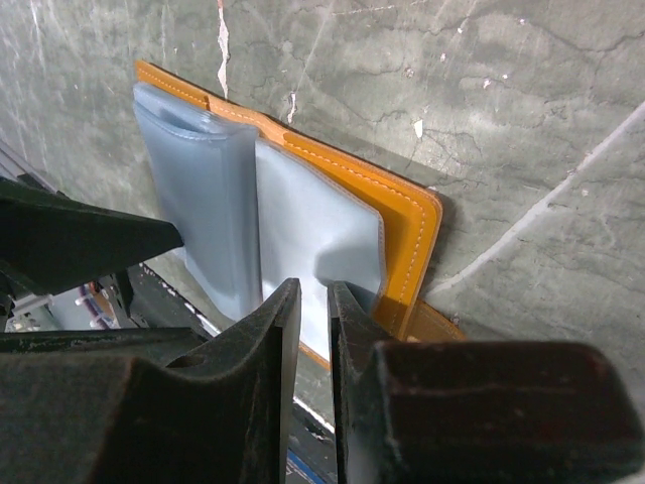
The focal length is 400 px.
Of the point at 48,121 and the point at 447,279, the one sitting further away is the point at 48,121.
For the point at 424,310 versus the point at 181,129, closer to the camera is the point at 424,310.
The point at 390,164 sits 11.9 cm from the camera.
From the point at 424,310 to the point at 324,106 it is 7.4 cm.
